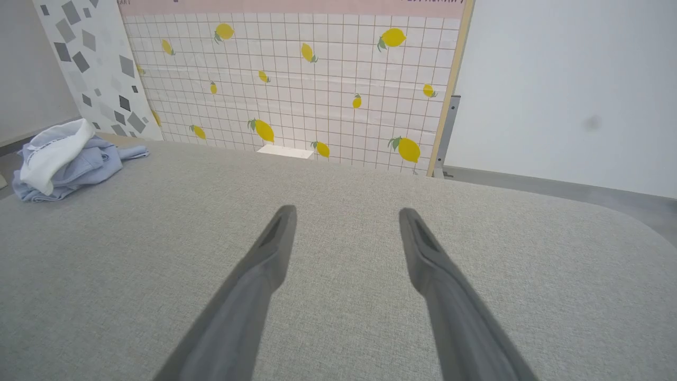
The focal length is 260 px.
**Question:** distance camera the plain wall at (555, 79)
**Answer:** Roughly 87.6 centimetres.

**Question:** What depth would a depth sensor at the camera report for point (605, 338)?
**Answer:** I'd say 22.4 centimetres.

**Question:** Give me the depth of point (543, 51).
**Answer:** That's 84.5 centimetres.

